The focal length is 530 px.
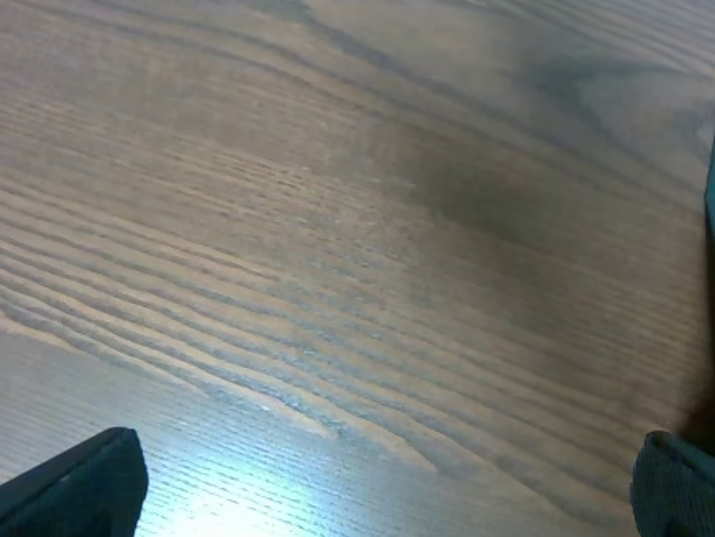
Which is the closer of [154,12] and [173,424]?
[173,424]

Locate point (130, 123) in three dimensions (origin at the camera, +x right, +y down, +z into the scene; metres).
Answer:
(-0.139, -0.089, 0.334)

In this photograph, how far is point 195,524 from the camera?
294mm

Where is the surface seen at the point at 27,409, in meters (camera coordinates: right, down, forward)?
(-0.185, 0.079, 0.305)

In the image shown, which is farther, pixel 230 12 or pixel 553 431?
pixel 230 12

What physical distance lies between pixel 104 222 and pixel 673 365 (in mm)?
349

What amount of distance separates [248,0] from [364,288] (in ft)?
0.664

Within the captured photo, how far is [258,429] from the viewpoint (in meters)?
0.302

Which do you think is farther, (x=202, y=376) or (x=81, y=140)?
(x=81, y=140)

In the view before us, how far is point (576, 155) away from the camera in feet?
1.079

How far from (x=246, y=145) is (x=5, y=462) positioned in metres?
0.224

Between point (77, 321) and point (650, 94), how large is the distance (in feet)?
1.247

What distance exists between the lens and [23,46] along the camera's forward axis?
343 mm

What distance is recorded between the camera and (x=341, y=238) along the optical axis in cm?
32.1

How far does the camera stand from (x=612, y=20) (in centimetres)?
34.5

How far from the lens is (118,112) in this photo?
0.335 metres

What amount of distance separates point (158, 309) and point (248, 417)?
82mm

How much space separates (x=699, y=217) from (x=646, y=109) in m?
0.077

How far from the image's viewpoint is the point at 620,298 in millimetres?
313

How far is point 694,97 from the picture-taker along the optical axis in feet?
1.099

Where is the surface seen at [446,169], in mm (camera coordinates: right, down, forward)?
(55, -61, 328)
